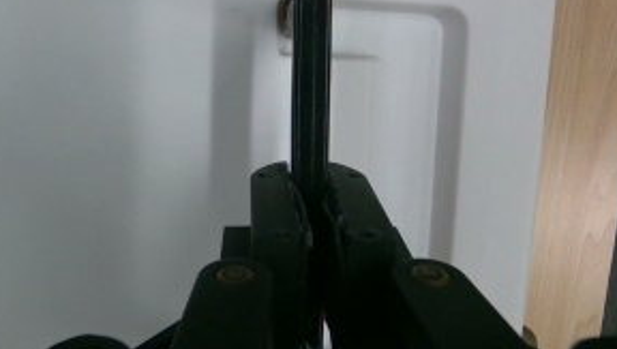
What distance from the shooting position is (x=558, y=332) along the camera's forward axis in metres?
0.384

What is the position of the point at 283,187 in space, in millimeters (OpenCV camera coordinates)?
(-6, 3, 100)

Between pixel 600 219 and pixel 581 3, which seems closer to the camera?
pixel 581 3

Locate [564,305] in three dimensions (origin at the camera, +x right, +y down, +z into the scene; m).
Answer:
(0.199, 0.102, 0.380)

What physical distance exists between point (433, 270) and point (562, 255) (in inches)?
13.47

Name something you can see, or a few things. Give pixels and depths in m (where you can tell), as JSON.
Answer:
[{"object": "black carry handle", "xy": [309, 61], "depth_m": 0.094}, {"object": "white lid", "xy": [114, 103]}]

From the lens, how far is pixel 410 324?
0.069 metres

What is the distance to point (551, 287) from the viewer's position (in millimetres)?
374

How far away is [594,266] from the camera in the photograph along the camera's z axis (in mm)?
382

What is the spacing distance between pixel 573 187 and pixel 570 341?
12.8 centimetres

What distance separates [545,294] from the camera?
1.223ft

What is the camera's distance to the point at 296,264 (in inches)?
3.19

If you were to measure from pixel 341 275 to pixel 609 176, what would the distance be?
36.2cm

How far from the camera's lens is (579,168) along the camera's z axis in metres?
0.360

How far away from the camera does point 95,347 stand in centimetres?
5.9
